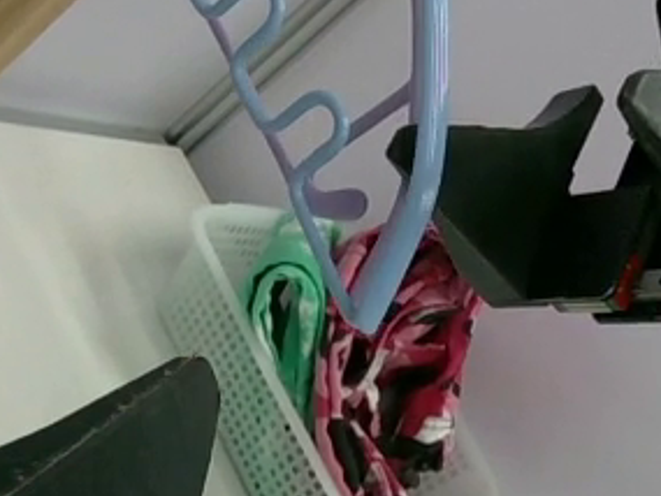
- the spot at [451, 149] depth (from camera): 30.4 cm
- the spot at [219, 77] compared to the spot at [659, 121], nearer: the spot at [659, 121]
- the spot at [474, 462] depth value: 89.7 cm
- the spot at [19, 369] ↔ the spot at [506, 216] distance: 48.2 cm
